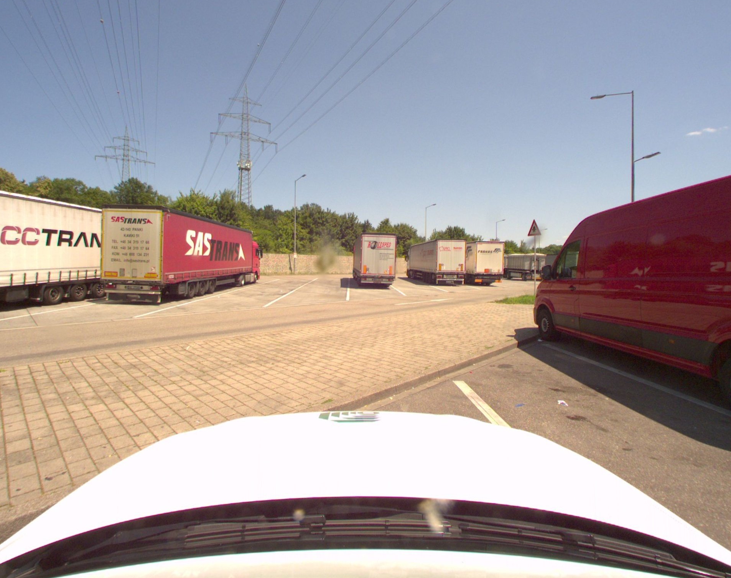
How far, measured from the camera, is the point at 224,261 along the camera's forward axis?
71.7ft

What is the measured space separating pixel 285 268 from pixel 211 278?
1088 inches

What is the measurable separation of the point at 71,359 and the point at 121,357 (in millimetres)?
659

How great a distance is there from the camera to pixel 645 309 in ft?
17.3

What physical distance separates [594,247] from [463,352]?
284 cm

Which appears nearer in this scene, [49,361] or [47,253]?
[49,361]

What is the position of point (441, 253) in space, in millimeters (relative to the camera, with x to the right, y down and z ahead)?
(6371, -3045, 32284)

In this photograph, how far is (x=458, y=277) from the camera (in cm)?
3262

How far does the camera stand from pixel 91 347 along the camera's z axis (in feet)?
22.5

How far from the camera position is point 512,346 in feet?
24.9

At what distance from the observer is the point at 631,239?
5662mm

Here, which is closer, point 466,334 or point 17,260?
point 466,334

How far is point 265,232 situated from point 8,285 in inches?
1512

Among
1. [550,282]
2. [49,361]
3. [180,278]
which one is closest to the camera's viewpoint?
[49,361]

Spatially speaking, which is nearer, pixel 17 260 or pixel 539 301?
pixel 539 301

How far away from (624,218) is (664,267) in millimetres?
1153

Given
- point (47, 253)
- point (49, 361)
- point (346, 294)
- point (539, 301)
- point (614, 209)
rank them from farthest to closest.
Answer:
1. point (346, 294)
2. point (47, 253)
3. point (539, 301)
4. point (614, 209)
5. point (49, 361)

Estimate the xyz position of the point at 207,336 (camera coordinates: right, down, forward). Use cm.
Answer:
(-363, 105, 831)

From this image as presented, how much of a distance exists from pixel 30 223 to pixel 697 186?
1792cm

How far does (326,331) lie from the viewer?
27.3 feet

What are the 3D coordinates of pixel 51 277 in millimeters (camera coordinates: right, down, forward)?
(-12252, -427, 13741)

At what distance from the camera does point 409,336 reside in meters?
8.03

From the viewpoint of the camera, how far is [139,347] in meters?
6.35
